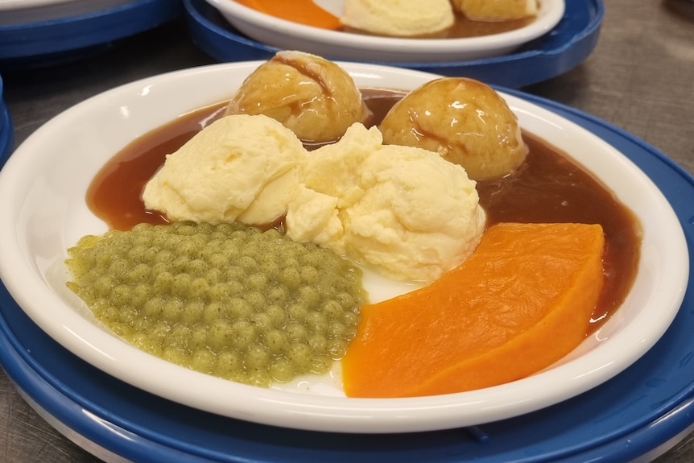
### Give the true size of the glazed potato at [458, 126] along its longest axis.
roughly 2.0 inches

### please estimate depth for the orange pumpkin wedge at [482, 315]
roughly 11.5 inches

### Could you estimate how far the glazed potato at [458, 126] is from the camera?
roughly 13.8 inches

